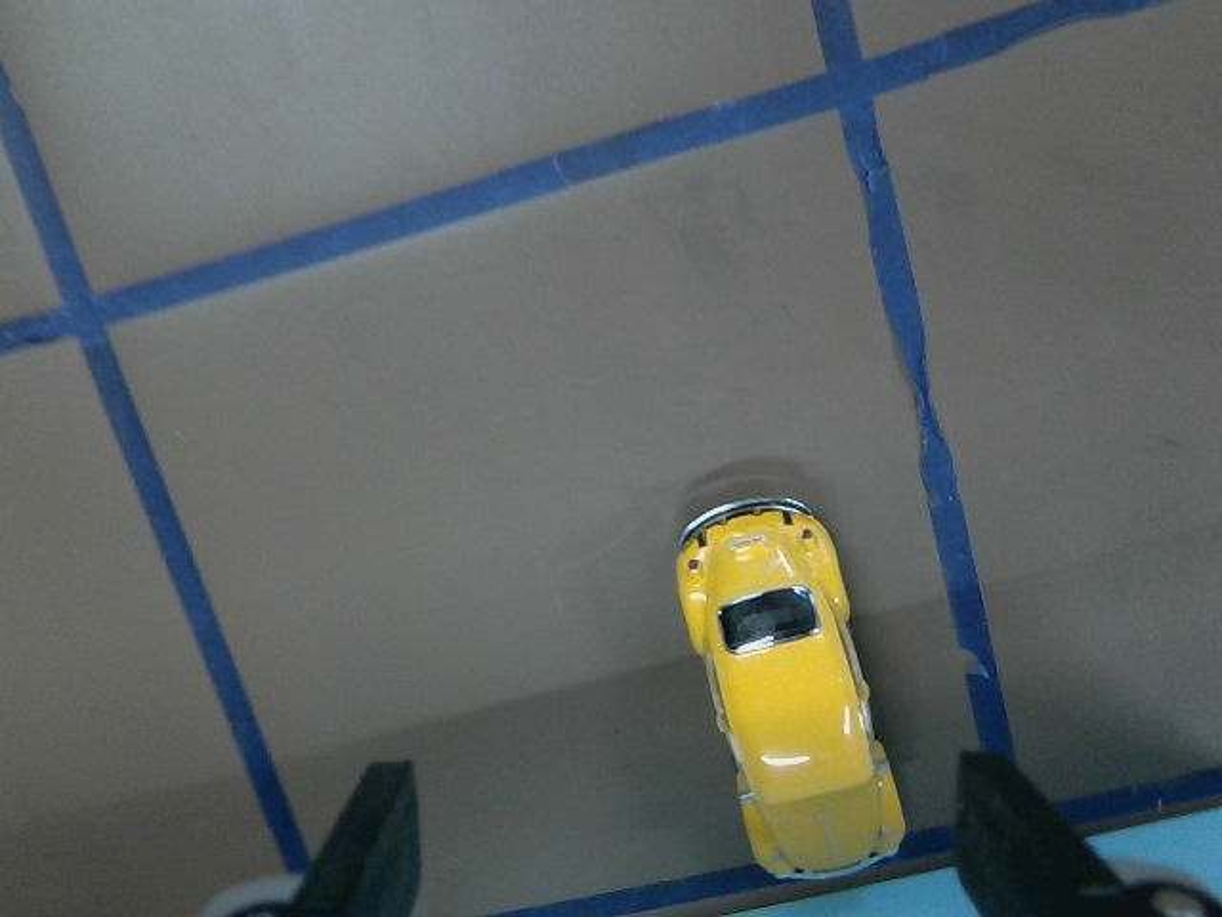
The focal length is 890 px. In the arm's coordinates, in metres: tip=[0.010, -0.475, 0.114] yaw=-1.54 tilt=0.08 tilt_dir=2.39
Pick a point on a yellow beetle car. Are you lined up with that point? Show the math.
Yellow beetle car: at (760, 587)
Going straight down, the gripper lands at: (674, 592)
Error right in the picture: about 0.024 m
Error up in the picture: about 0.005 m
Picture right, in the arm's axes = (cos(yaw), sin(yaw)) = (cos(-1.54), sin(-1.54)) = (0.031, -1.000)
Picture up, in the arm's axes = (-sin(yaw), cos(yaw)) = (1.000, 0.031)
Move = error right * picture right + error up * picture up = 0.024 * (0.031, -1.000) + 0.005 * (1.000, 0.031) = (0.006, -0.024) m
New position = tip + move = (0.010, -0.475) + (0.006, -0.024) = (0.016, -0.499) m
Distance to move = sqrt(0.006^2 + (-0.024)^2) = 0.025 m
Lined up (within 0.02 m)? 0.025 >= 0.02, so no
